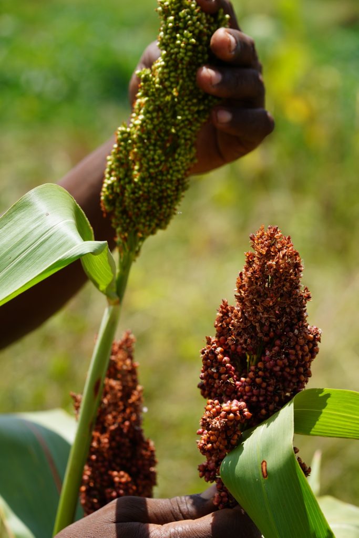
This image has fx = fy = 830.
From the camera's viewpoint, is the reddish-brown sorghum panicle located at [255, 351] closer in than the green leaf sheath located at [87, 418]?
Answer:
Yes
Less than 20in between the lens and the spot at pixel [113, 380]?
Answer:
No
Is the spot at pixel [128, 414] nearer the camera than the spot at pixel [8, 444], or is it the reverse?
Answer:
The spot at pixel [128, 414]
